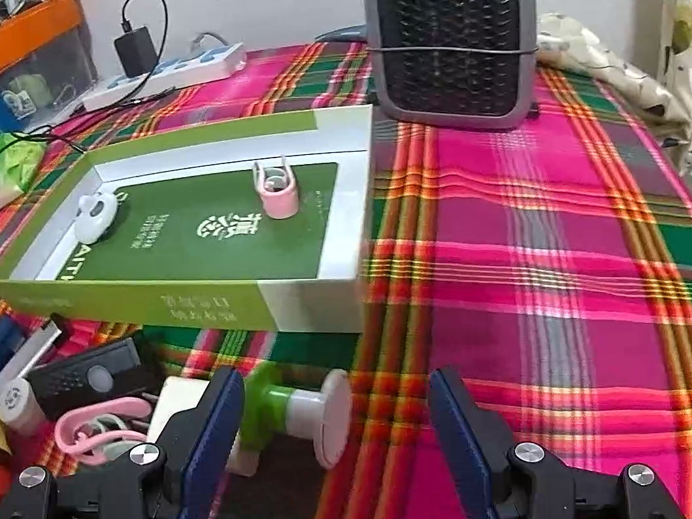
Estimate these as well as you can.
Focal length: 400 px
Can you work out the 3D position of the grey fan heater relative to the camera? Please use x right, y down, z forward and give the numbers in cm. (7.7, -15.6, 21.3)
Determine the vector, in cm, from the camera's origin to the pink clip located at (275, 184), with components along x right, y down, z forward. (-3.3, -5.2, 23.0)
